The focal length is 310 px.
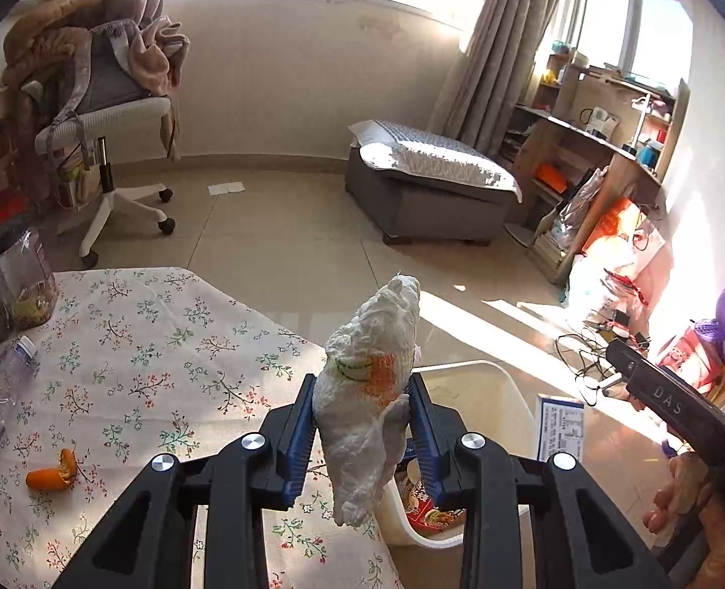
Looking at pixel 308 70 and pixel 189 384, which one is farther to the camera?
pixel 308 70

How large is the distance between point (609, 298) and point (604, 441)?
590mm

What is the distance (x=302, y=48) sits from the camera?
1185 millimetres

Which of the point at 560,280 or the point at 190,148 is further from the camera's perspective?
the point at 190,148

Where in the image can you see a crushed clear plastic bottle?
[9,377]

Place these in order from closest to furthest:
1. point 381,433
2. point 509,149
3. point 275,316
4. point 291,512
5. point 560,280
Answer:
1. point 381,433
2. point 291,512
3. point 275,316
4. point 560,280
5. point 509,149

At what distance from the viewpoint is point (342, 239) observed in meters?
1.12

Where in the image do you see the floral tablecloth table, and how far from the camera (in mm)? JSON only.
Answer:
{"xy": [134, 357], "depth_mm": 301}

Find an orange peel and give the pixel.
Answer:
[54,472]

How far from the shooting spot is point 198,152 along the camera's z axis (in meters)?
1.44

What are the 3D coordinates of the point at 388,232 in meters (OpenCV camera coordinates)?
(0.097, -0.229, 1.129)

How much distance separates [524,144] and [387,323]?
1.74 meters

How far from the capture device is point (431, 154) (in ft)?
3.18

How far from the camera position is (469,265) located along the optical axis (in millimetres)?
1168

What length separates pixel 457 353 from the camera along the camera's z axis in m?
0.79

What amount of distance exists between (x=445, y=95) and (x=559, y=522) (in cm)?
171.9

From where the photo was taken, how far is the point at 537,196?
158.2 cm

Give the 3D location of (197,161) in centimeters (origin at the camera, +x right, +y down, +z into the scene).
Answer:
(-92.0, -75.7, 143.8)

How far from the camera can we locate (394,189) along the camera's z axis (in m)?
1.04

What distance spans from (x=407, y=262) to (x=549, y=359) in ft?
1.95
